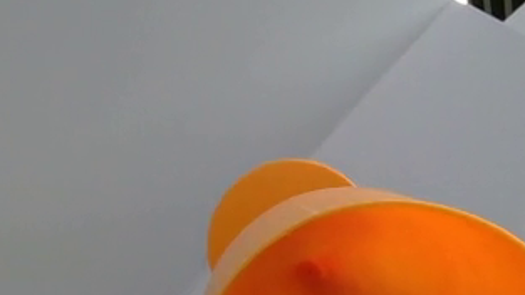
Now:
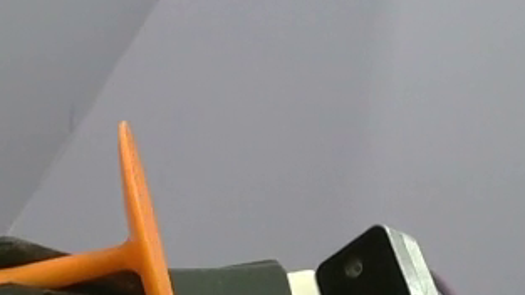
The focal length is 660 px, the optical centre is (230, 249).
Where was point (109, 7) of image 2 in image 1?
[265, 156]
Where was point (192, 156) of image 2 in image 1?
out of view
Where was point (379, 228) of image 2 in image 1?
moved
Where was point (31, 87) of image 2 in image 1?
[180, 220]
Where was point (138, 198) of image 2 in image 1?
moved
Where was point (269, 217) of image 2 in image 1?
out of view
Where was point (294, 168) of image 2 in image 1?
out of view
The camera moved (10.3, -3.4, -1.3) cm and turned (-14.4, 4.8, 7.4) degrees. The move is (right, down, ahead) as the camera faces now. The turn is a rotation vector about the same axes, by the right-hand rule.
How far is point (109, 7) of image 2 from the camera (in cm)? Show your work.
Same point in image 1: (265, 156)
Lens distortion: small
Corrected for the turn = (265, 156) rotated by (14.4, -4.8, -7.4) degrees = (186, -23)
Parallax in x = 186 - 109 = 77 px
Pixels from centre = 186 - 230 = -44 px
Depth = (focal length × move right - pixels from centre × move ahead) / parallax = (660 × 10.3 - (-44) × (-1.3)) / 77 = (6798 - 57.2) / 77 = 6740.8 / 77 = 87.5 cm
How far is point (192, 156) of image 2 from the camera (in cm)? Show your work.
Same point in image 1: out of view, so can't triangulate
Estimated depth ≈ 93.3 cm
